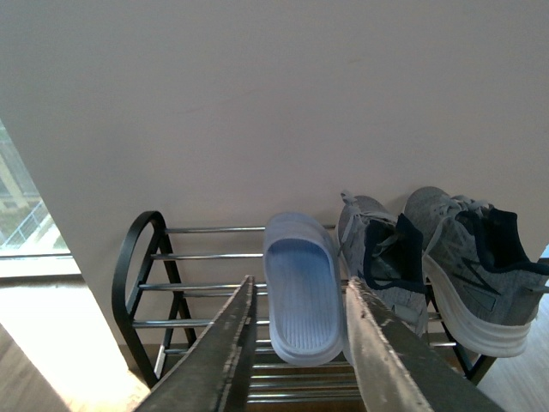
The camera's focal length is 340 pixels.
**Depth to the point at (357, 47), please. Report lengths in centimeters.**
42.9 cm

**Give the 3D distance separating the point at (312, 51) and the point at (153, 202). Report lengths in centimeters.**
32.8 cm

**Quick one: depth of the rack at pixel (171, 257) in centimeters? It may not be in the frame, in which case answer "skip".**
52.1 cm

